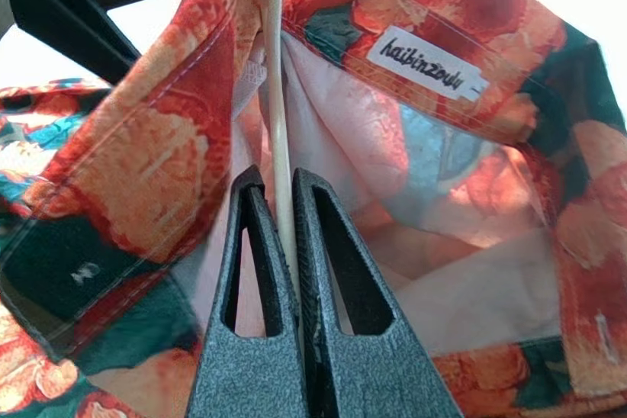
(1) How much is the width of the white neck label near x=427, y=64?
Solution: 13 millimetres
